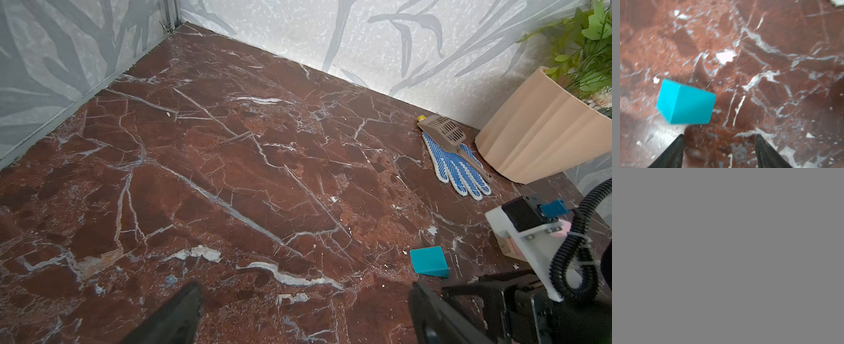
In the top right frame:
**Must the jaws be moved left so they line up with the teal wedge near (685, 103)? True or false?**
True

